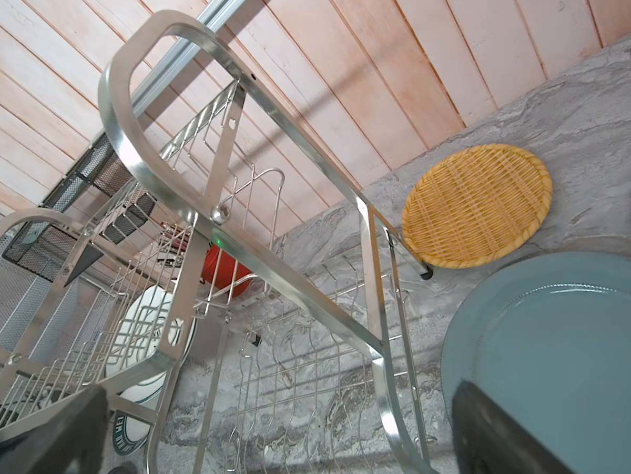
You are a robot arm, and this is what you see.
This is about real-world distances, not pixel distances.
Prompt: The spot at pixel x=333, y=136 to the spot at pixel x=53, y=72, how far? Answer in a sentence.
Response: The distance is about 49.8 cm.

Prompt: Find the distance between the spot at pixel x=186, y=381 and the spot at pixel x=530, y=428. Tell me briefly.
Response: Looks like 58.1 cm.

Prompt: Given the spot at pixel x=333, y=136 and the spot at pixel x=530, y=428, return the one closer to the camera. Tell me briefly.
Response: Looks like the spot at pixel x=530, y=428.

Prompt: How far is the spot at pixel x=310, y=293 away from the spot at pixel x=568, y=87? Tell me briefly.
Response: Roughly 48.7 cm in a straight line.

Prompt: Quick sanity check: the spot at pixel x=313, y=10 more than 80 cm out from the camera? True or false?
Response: false

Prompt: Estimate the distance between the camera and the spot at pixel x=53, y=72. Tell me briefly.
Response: Roughly 54.3 cm from the viewpoint.

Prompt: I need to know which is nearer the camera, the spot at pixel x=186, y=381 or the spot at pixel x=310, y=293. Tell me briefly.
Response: The spot at pixel x=310, y=293, by the look of it.

